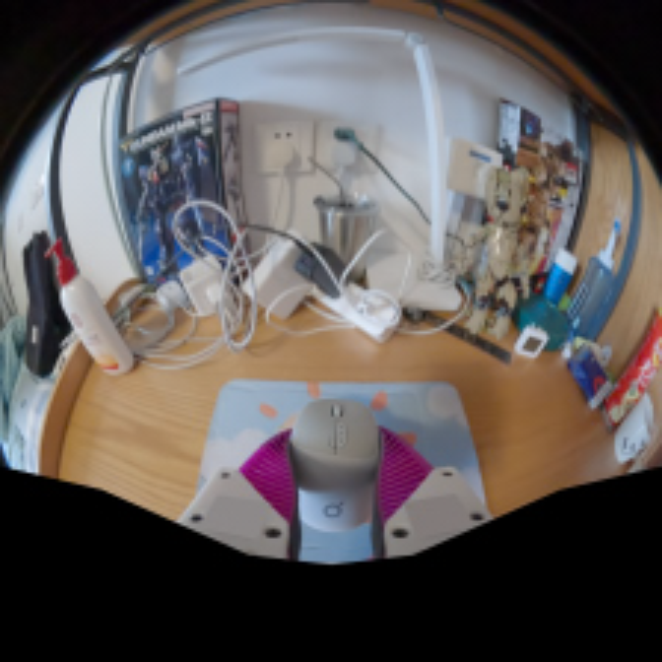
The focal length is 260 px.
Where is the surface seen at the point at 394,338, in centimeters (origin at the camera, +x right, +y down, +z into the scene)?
(8.0, 1.1, 32.4)

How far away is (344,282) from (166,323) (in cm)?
26.6

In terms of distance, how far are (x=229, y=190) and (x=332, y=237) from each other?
0.165 metres

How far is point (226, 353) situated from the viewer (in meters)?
0.298

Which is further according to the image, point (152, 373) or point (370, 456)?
point (152, 373)

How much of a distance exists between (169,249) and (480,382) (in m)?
0.484

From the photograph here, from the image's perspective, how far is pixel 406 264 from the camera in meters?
0.413

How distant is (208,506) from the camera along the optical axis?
0.069 metres

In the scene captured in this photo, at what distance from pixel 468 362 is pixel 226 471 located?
0.298m

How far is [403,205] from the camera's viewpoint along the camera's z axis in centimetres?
37.6

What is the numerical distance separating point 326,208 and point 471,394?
0.291m

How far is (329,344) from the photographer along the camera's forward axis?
31.4 centimetres

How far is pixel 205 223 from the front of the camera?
318 millimetres

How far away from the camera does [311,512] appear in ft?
0.425

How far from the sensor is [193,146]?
0.769ft

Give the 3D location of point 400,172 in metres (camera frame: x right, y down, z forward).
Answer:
(0.107, -0.245, 0.339)

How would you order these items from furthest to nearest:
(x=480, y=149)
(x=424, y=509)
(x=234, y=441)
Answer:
(x=480, y=149), (x=234, y=441), (x=424, y=509)

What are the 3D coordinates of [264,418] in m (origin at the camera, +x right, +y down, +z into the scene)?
(-0.066, 0.086, 0.238)

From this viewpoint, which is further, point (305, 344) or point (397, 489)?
point (305, 344)

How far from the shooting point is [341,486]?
11.8 centimetres

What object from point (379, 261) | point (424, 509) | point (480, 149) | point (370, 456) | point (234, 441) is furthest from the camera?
point (379, 261)

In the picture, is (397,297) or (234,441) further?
(397,297)

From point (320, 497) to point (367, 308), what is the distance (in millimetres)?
217
